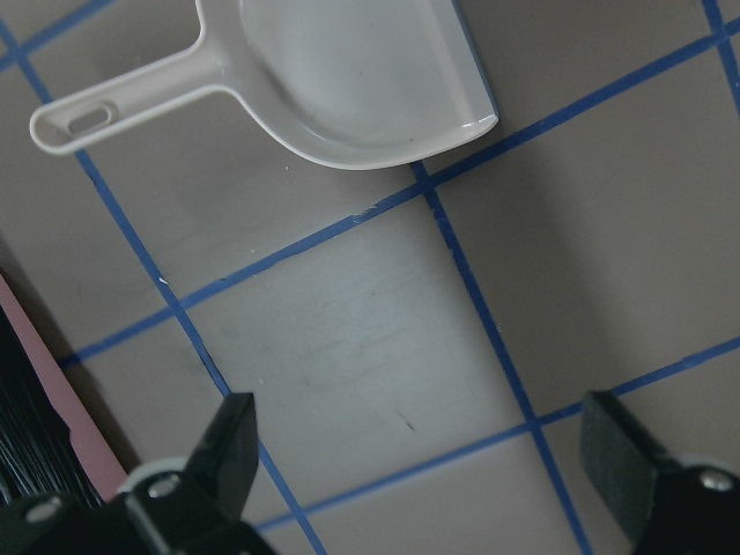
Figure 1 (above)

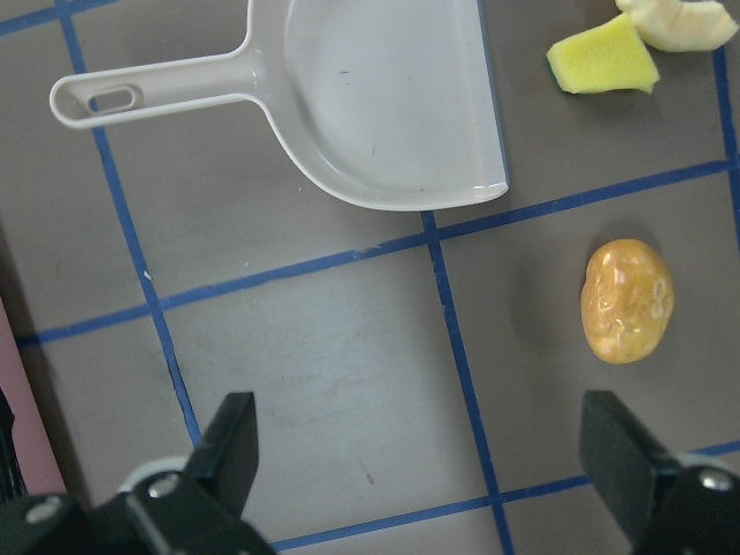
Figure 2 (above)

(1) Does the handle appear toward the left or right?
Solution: left
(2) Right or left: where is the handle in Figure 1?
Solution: left
